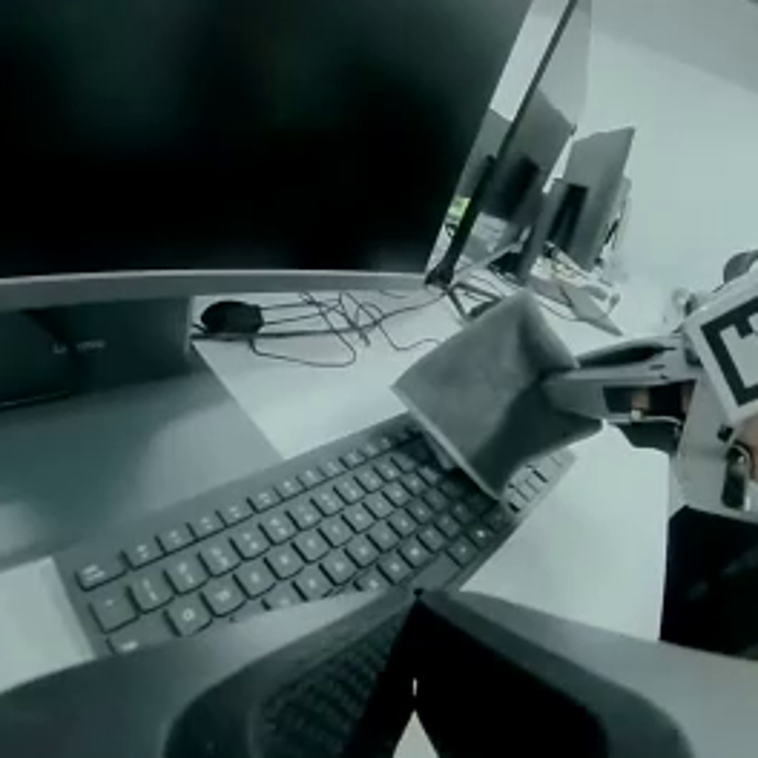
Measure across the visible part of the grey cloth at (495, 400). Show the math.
Physical size: about 12.3 cm
Edges: (435, 441), (569, 352)
Size in pixels = sqrt((569 - 435)^2 + (441 - 352)^2) = 161 px
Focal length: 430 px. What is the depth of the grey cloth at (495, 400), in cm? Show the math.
Distance = focal length * physical size / size in pixels = 430 * 12.3 / 161 = 32.9 cm
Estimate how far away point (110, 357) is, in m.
0.28
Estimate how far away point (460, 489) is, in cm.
32.4
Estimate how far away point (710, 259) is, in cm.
287.1
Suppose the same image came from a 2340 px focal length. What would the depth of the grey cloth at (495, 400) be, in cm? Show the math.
Distance = focal length * physical size / size in pixels = 2340 * 12.3 / 161 = 178.8 cm
